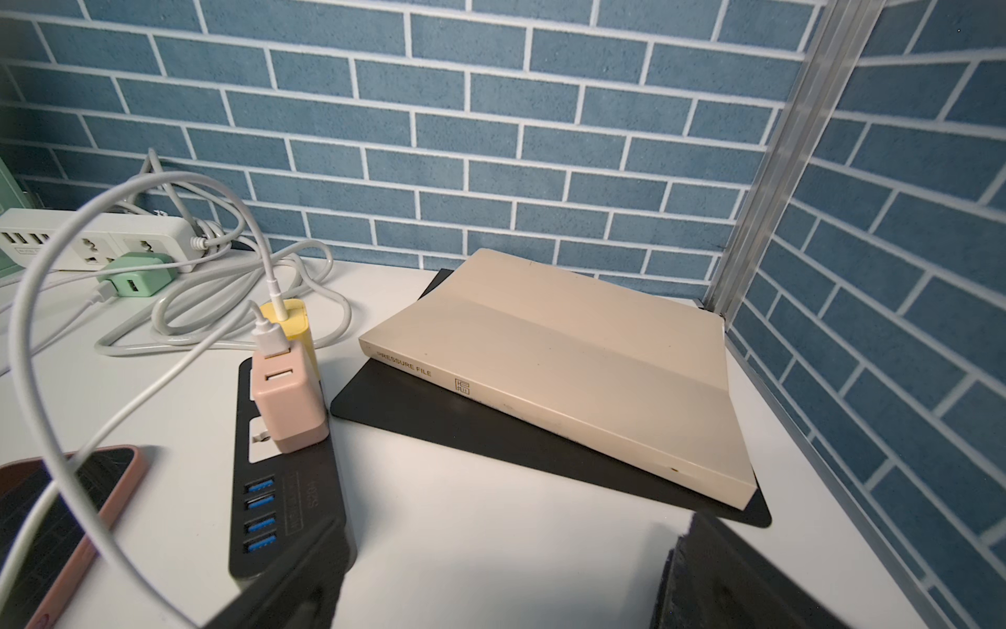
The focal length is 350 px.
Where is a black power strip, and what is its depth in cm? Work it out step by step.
Location: (288, 492)
Opposite edges: (234, 469), (337, 473)
Size in pixels = sqrt((337 - 234)^2 + (473 - 469)^2) = 103 px
Physical size: about 5.7 cm
Distance = focal length * physical size / size in pixels = 350 * 5.7 / 103 = 19.4 cm
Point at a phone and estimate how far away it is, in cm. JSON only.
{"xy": [120, 466], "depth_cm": 20.9}
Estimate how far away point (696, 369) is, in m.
0.328
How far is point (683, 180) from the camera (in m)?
0.434
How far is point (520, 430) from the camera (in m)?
0.268
